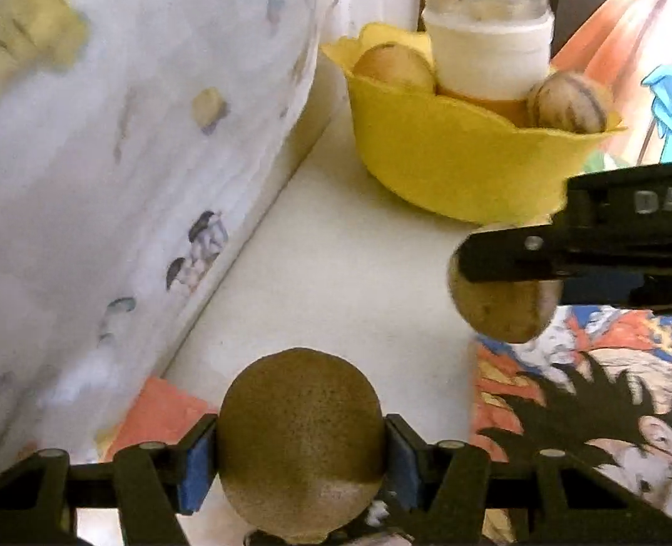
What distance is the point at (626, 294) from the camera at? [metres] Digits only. 0.169
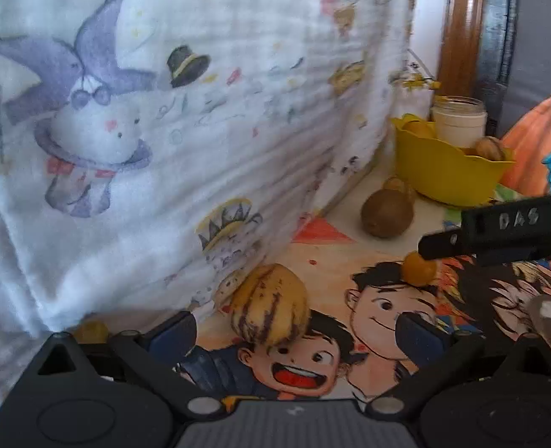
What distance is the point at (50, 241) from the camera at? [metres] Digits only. 0.069
